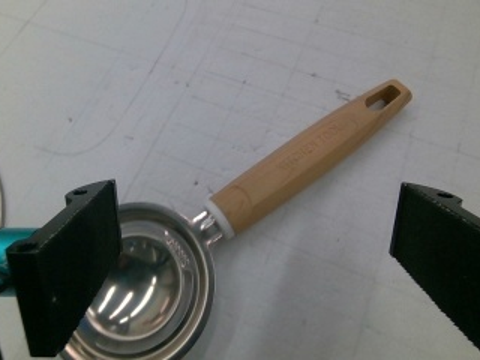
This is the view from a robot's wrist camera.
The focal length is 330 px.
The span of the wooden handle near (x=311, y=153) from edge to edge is 2 centimetres.
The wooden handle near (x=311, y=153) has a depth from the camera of 15 centimetres.
